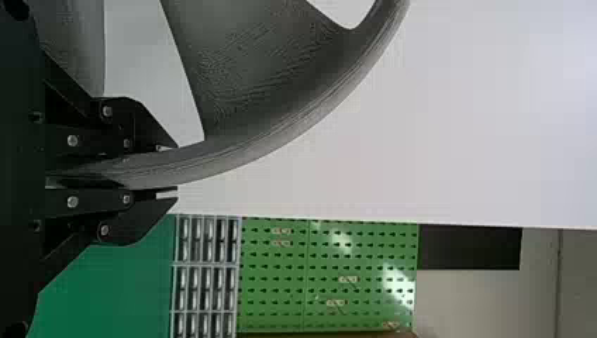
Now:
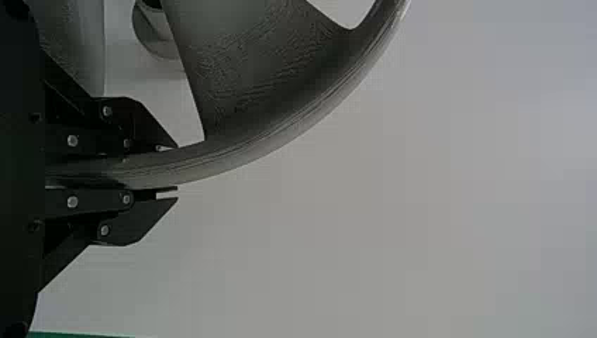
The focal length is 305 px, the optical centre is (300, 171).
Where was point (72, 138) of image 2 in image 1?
on the gripper
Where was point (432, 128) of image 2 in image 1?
[408, 26]
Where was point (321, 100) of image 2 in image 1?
moved
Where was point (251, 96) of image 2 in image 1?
moved
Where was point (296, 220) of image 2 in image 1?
hidden
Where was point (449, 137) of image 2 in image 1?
[423, 33]
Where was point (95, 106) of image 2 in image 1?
on the gripper
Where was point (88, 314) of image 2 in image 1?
hidden
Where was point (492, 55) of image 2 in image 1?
out of view
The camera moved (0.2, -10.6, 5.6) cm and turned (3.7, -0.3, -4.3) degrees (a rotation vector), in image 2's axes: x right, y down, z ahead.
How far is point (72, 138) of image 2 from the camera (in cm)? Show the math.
Match in image 1: it moves with the camera, so can't triangulate
Depth: about 9.9 cm
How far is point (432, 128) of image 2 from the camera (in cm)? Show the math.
Match in image 1: (408, 26)
Lens distortion: small
With the camera's turn undone = (408, 26) rotated by (-3.7, 0.3, 4.3) degrees = (416, 57)
Disparity in y = 57 - 128 = -71 px
Pixels from centre = 57 - 171 = -114 px
Depth = (focal length * move down - pixels from centre * move ahead) / disparity = (305 * (-10.6) - (-114) * 5.6) / (-71) = (-3233 - (-638.4)) / (-71) = -2594.6 / (-71) = 36.5 cm
